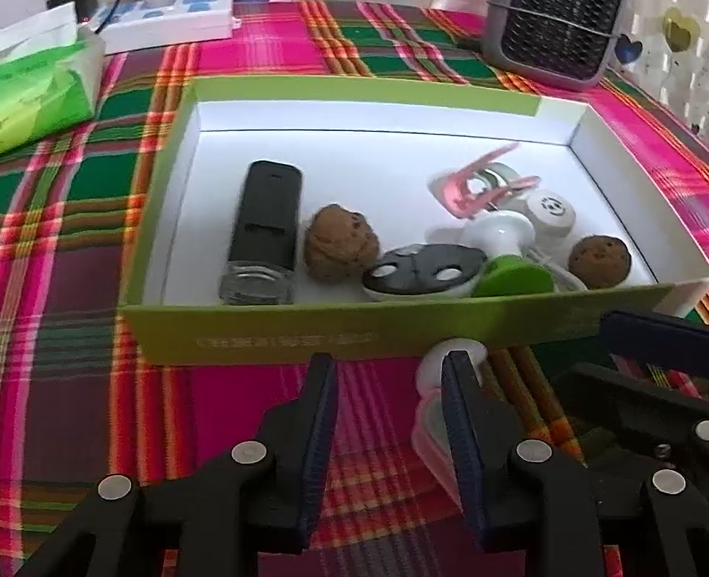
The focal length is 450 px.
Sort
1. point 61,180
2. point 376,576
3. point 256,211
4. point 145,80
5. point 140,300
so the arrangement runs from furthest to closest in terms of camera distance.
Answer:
point 145,80, point 61,180, point 256,211, point 140,300, point 376,576

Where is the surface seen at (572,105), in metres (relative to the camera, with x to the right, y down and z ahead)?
(0.137, -0.114, 0.243)

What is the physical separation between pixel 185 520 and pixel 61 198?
19.2cm

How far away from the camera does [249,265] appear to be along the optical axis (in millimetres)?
155

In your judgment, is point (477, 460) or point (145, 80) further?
point (145, 80)

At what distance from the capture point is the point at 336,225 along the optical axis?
0.164 metres

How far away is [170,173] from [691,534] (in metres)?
0.206

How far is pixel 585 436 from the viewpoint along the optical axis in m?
0.147

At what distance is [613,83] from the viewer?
39.3 centimetres

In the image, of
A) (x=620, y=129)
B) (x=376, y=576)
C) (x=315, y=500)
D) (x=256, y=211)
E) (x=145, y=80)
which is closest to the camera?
(x=315, y=500)

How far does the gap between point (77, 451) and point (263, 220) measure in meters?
0.110

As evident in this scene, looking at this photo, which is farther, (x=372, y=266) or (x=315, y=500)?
(x=372, y=266)

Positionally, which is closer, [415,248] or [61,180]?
[415,248]

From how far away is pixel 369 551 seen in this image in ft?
0.390

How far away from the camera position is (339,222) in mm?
164

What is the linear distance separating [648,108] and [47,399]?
52.6 cm

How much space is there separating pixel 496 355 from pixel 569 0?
12.02 inches

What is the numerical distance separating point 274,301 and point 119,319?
6.4 centimetres

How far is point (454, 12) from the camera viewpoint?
0.455 m

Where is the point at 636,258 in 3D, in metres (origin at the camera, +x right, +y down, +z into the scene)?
(0.152, -0.013, 0.209)

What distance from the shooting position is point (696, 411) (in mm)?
89

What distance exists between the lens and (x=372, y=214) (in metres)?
0.207

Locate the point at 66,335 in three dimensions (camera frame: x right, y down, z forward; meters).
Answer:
(-0.113, 0.021, 0.150)
